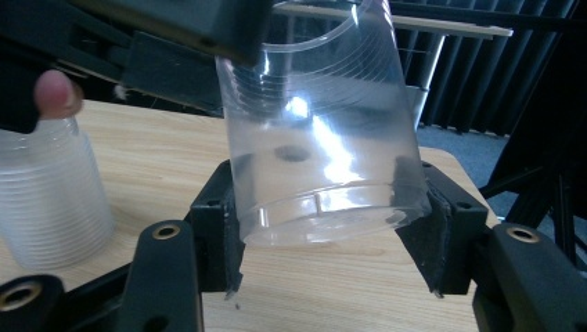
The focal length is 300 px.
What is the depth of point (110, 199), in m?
0.31
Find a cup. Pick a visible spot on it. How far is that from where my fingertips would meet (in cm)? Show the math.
Where the fingertips would meet: at (316, 183), depth ≈ 11.2 cm
Cup: at (326, 159), depth ≈ 7.0 cm
Ahead = object depth − fingertip depth = 7.0 − 11.2 = -4.2 cm
Right of the fingertips ≈ -0.1 cm
Down from the fingertips ≈ -0.8 cm
Distance = √(ahead² + right² + down²) = √((-4.2)² + (-0.1)² + (-0.8)²) = 4.3 cm
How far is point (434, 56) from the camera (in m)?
1.52
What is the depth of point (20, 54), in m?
0.10
